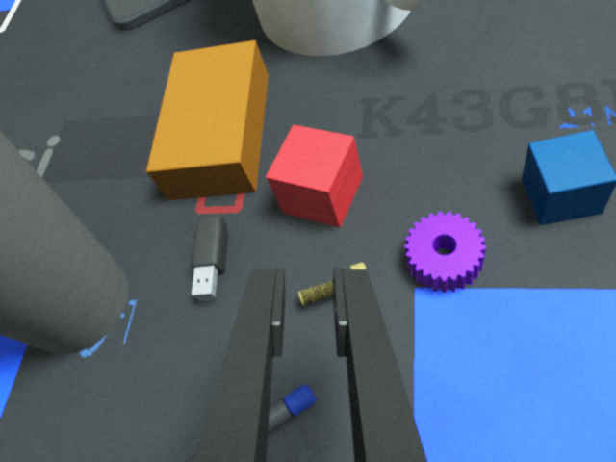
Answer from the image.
The sideways correction needed to align the end effector with the cube at pixel (316,175) is 3 mm right.
The plug sits 84 mm from the gripper's fingertips.
The forward offset of the block at pixel (568,177) from the gripper's fingertips along the gripper's axis is 54 mm.
The separation between the fingertips and the bolt measures 60 mm.
The arm's lateral step to align the jaws with the gear is 53 mm right.
